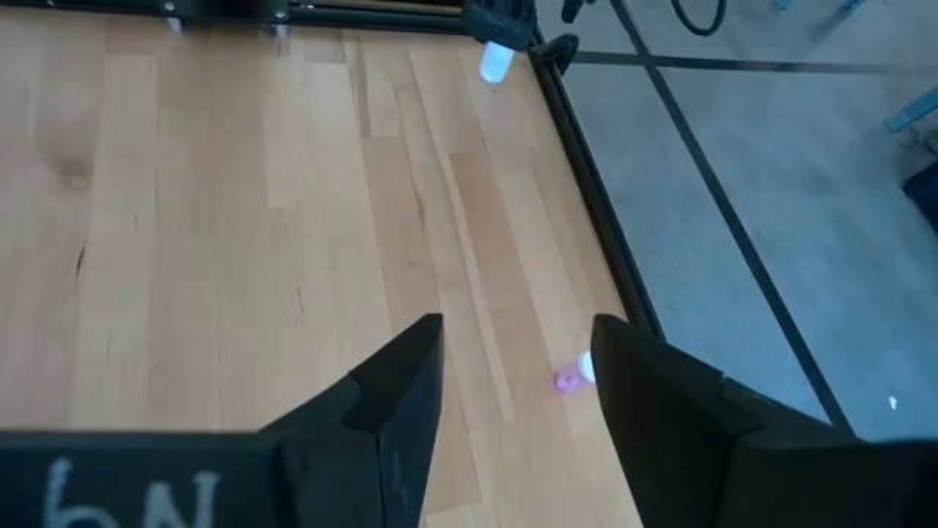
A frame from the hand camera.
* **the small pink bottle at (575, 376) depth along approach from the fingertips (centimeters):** 26.5
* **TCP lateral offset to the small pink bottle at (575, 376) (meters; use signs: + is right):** 0.086
